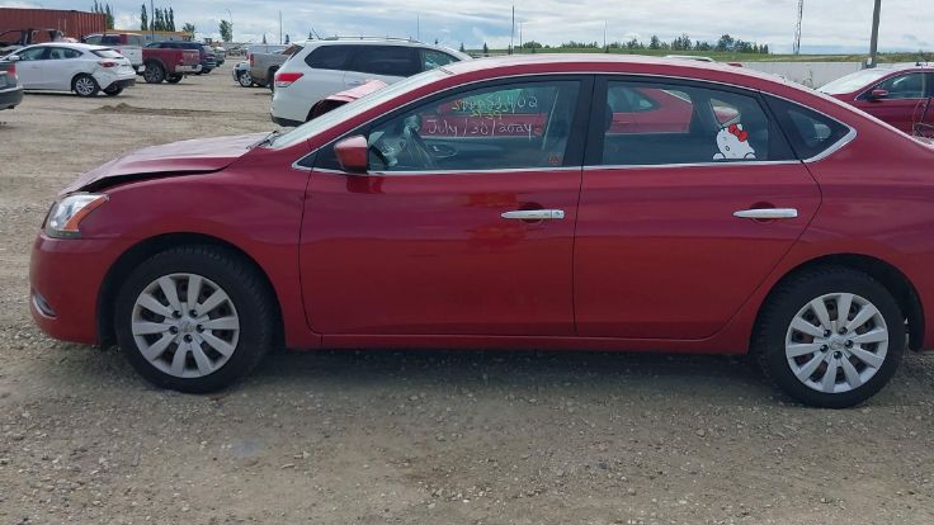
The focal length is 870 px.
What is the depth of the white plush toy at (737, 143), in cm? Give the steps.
Endpoints: (713, 156), (756, 156)
Actual size ≈ 21.0 cm
Size in pixels = 756 - 713 = 43 px
Distance = focal length × actual size / size in pixels = 870 × 21.0 / 43 = 424.9 cm
